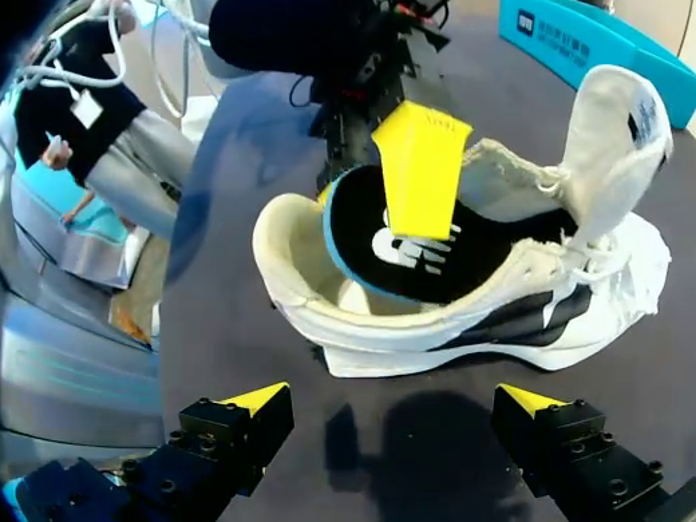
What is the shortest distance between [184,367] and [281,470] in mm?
144

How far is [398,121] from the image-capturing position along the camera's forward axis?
86 mm

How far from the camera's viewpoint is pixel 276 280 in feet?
0.381

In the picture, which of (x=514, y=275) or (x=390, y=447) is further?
(x=390, y=447)

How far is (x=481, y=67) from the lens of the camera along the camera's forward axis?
0.347 m

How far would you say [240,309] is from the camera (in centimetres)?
24.7

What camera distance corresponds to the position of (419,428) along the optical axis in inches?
6.41

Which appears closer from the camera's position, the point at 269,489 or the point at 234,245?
the point at 269,489

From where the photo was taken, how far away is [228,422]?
0.208 ft

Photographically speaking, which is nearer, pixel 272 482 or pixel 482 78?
pixel 272 482

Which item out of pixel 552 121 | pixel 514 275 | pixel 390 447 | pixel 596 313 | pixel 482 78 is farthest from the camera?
pixel 482 78

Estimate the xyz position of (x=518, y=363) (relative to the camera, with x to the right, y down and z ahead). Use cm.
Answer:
(11.9, 7.1, 16.2)

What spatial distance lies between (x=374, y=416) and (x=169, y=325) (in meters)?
0.244

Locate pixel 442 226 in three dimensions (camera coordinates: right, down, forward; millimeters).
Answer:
(31, -12, 90)

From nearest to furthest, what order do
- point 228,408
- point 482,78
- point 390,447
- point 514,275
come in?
point 228,408, point 514,275, point 390,447, point 482,78

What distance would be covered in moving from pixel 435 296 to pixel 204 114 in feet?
6.677

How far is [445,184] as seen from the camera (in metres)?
0.087

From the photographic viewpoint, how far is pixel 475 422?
0.153 meters

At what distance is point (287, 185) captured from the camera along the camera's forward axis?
0.304m

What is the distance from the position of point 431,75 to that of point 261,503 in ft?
0.988

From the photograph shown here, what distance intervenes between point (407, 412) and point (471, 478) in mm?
69

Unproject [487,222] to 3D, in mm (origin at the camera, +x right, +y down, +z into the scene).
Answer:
(71, -21, 131)

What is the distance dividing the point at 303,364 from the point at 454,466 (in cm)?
13.6
